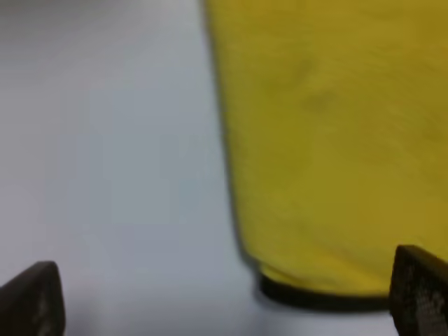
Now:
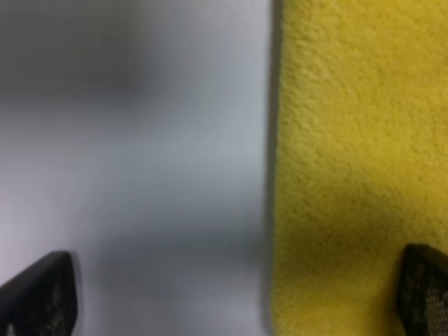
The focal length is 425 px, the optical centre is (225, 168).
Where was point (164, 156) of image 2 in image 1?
[158, 131]
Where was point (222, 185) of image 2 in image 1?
[191, 142]
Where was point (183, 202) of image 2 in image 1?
[172, 156]
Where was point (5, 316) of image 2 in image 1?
on the gripper
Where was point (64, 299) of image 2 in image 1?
on the gripper
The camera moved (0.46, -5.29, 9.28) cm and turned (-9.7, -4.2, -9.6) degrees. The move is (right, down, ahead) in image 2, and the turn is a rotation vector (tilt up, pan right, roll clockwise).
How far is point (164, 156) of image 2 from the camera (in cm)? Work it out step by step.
In image 1: (158, 131)
Lens distortion: small
Corrected for the turn = (158, 131) rotated by (9.7, 4.2, 9.6) degrees = (201, 49)
Parallax in y = 49 - 156 = -107 px
Pixels from centre = 49 - 168 = -119 px
Depth = (focal length * move down - pixels from centre * move ahead) / parallax = (425 * (-5.29) - (-119) * 9.28) / (-107) = (-2248.25 - (-1104.32)) / (-107) = -1143.93 / (-107) = 10.7 cm
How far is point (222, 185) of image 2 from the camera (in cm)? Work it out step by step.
In image 1: (191, 142)
Lens distortion: small
Corrected for the turn = (191, 142) rotated by (9.7, 4.2, 9.6) degrees = (233, 66)
Parallax in y = 66 - 185 = -119 px
Pixels from centre = 66 - 168 = -102 px
Depth = (focal length * move down - pixels from centre * move ahead) / parallax = (425 * (-5.29) - (-102) * 9.28) / (-119) = (-2248.25 - (-946.56)) / (-119) = -1301.69 / (-119) = 10.9 cm
